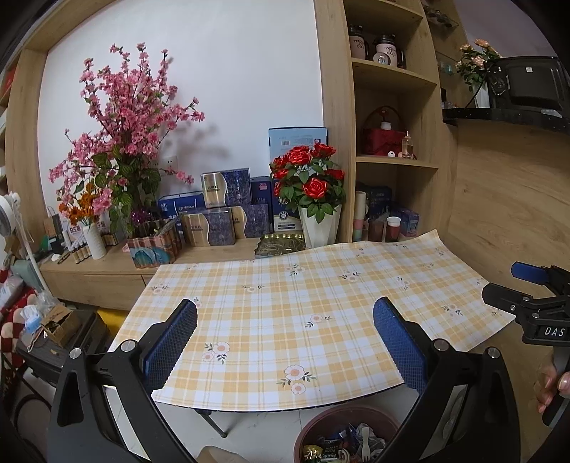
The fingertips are 31.6 centimetres off the tabletop.
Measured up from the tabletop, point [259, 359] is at 0.0 centimetres.
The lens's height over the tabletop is 40.1 centimetres.
